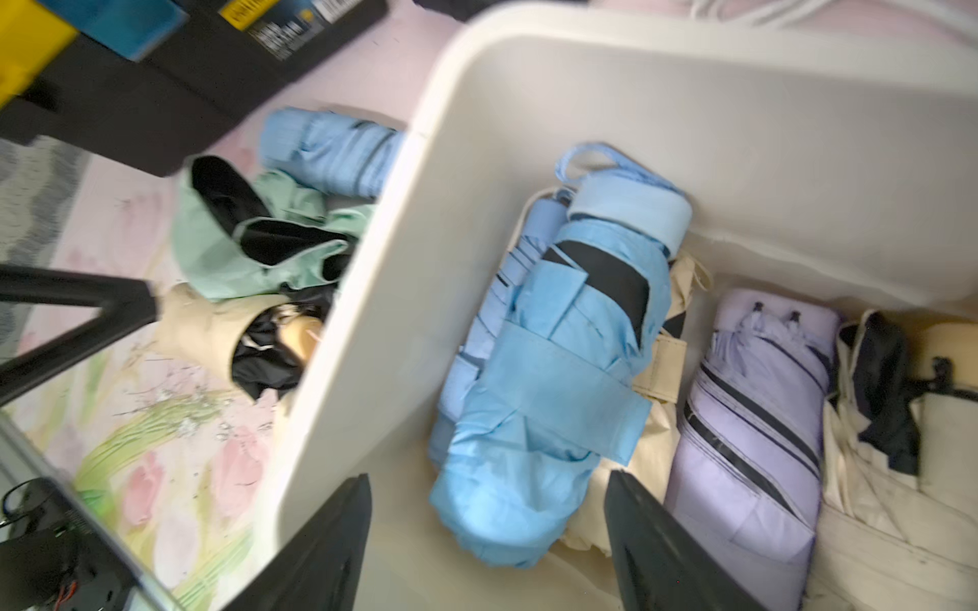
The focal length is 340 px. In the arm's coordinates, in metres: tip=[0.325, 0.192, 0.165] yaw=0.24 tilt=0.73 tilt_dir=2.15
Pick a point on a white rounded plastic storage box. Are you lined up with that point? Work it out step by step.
White rounded plastic storage box: pixel (813, 138)
Spot straight below the gripper: (514, 463)
Error right in the image ≈ 0.099 m
Error up in the image ≈ 0.097 m
Image right, in the arm's axes = (cos(yaw), sin(yaw)) = (cos(0.24), sin(0.24)) = (0.971, 0.238)
Image up, in the arm's axes = (-sin(yaw), cos(yaw)) = (-0.238, 0.971)
Move = error right × image right + error up × image up = 0.099 × (0.971, 0.238) + 0.097 × (-0.238, 0.971) = (0.073, 0.118) m
Goal = tip + move = (0.325, 0.192) + (0.073, 0.118) = (0.398, 0.310) m
Length of the move = √(0.073² + 0.118²) = 0.139 m
Lined up (within 0.02 m)? 0.139 ≥ 0.02, so no
